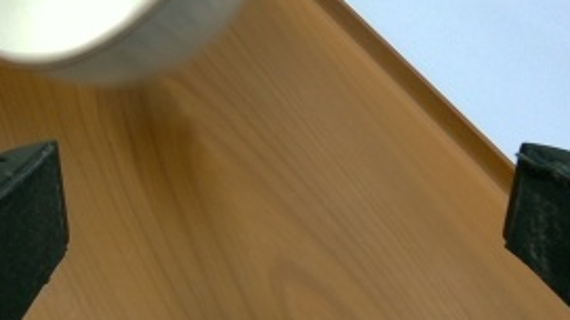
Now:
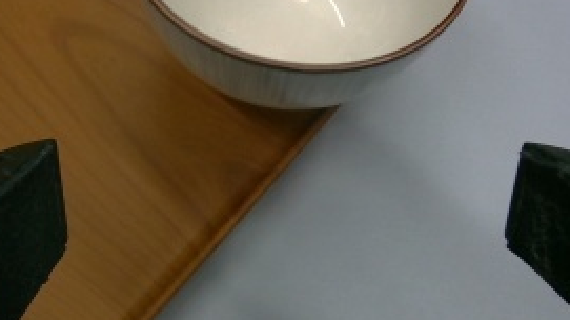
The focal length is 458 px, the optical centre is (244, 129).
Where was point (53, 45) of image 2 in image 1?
[271, 289]
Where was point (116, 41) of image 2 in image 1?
[332, 301]
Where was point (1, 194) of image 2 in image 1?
on the gripper
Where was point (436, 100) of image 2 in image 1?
out of view
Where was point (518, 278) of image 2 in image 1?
out of view
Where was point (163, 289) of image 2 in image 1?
out of view
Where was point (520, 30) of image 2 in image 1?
out of view
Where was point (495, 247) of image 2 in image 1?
out of view
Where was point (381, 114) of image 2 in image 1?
out of view
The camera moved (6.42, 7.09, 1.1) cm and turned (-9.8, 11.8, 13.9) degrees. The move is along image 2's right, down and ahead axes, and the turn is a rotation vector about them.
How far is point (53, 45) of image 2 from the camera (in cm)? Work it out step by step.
Match in image 1: (271, 289)
Lens distortion: small
Corrected for the turn = (271, 289) rotated by (9.8, -11.8, -13.9) degrees = (205, 207)
Shift in y = 207 − 45 = 162 px
Pixels from centre = 207 − 129 = 78 px
Depth = (focal length × move down − pixels from centre × move ahead) / shift = (458 × 7.09 − 78 × 1.1) / 162 = (3247.22 − 85.8) / 162 = 3161.42 / 162 = 19.5 cm
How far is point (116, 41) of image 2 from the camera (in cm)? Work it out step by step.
Match in image 1: (332, 301)
Lens distortion: small
Corrected for the turn = (332, 301) rotated by (9.8, -11.8, -13.9) degrees = (262, 201)
Shift in y = 201 − 41 = 160 px
Pixels from centre = 201 − 129 = 72 px
Depth = (focal length × move down − pixels from centre × move ahead) / shift = (458 × 7.09 − 72 × 1.1) / 160 = (3247.22 − 79.2) / 160 = 3168.02 / 160 = 19.8 cm
